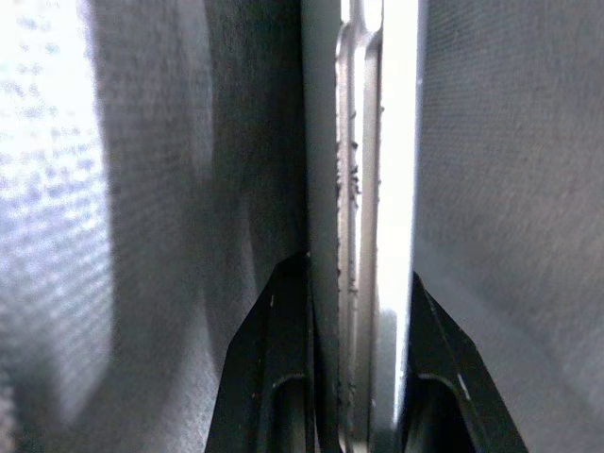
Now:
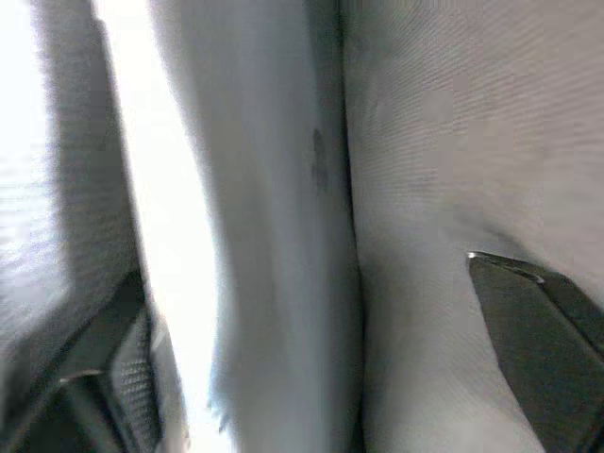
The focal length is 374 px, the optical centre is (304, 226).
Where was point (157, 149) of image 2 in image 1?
out of view
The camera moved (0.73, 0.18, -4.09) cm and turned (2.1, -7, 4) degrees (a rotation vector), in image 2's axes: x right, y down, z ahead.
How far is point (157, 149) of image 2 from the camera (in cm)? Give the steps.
Match in image 1: out of view, so can't triangulate
Depth ≈ 6.6 cm
